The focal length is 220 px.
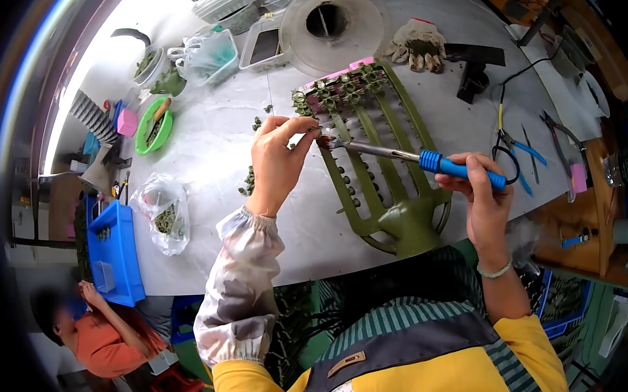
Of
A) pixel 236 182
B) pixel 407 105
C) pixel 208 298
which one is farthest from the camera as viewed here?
pixel 236 182

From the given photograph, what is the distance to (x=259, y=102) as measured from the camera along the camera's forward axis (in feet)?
1.60

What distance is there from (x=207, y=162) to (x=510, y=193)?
612 mm

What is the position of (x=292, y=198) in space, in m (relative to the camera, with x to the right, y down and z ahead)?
(-0.043, 0.005, 0.433)

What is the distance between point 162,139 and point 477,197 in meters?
0.76

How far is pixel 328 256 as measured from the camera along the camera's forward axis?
400mm

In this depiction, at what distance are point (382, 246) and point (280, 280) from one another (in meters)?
0.22

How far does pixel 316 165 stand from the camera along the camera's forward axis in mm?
428

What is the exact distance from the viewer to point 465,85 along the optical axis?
0.33 meters

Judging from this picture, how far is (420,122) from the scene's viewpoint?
0.32 meters

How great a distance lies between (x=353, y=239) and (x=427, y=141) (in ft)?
0.72

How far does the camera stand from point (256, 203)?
292mm

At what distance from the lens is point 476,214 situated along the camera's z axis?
0.642 feet

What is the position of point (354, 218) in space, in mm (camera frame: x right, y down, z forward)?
(63, 35, 336)

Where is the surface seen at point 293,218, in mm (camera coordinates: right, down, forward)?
(-39, 43, 424)

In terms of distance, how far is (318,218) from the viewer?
0.41 metres

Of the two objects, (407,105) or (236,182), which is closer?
(407,105)

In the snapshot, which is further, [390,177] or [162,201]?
[162,201]

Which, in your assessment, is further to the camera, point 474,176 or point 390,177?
point 390,177

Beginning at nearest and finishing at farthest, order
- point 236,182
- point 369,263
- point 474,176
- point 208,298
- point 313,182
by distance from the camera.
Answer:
point 474,176
point 208,298
point 369,263
point 313,182
point 236,182

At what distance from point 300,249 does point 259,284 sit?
0.13m

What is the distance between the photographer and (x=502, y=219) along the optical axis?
0.18 metres

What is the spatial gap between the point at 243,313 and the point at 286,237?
18.1 centimetres
